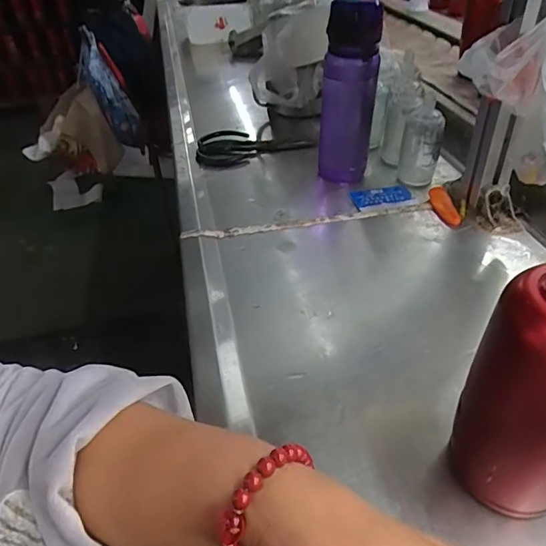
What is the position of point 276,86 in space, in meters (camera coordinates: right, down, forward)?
(0.005, -0.330, 0.821)

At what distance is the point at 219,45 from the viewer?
1.375 m

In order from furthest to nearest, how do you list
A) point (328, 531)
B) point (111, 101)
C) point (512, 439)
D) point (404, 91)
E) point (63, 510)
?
point (111, 101) → point (404, 91) → point (512, 439) → point (63, 510) → point (328, 531)

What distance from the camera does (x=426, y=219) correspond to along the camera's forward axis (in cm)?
60.9

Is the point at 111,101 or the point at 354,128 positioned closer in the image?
the point at 354,128

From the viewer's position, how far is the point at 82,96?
128.8cm

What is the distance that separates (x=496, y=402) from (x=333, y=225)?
349mm

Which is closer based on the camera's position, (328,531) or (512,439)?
(328,531)

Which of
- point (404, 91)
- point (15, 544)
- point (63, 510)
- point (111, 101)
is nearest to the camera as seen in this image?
point (63, 510)

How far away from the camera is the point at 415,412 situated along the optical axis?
73.2 centimetres

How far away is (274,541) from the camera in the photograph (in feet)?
0.571

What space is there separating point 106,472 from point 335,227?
442 mm

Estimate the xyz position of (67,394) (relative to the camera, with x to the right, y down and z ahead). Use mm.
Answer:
(-114, 67, 257)

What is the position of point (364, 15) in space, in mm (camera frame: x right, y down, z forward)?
(109, -308, 554)

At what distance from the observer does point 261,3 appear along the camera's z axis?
53.28 inches

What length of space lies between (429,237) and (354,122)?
0.195 metres

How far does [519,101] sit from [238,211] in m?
0.346

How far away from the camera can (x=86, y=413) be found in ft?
0.774

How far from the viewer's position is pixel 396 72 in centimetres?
76.9

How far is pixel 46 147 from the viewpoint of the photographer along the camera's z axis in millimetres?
1281

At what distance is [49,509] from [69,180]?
203.7 cm

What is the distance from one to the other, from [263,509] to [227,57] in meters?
1.284

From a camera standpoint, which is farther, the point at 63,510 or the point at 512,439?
the point at 512,439
